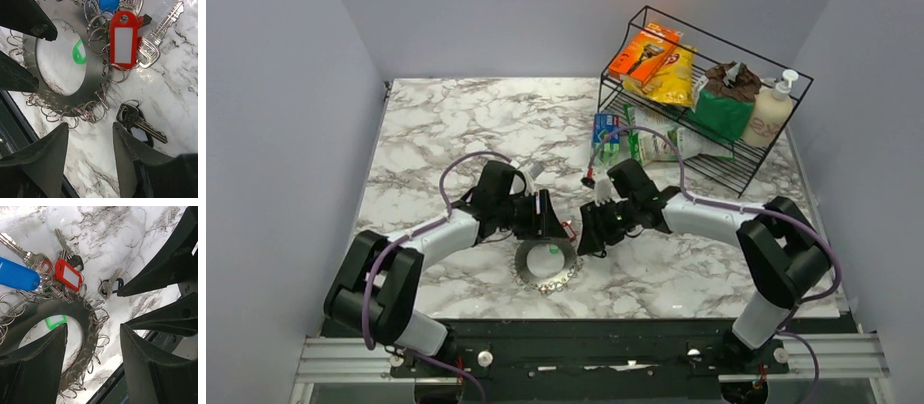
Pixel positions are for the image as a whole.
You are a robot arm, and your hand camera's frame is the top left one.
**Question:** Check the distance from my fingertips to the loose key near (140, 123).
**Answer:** Around 48 mm, I'd say.

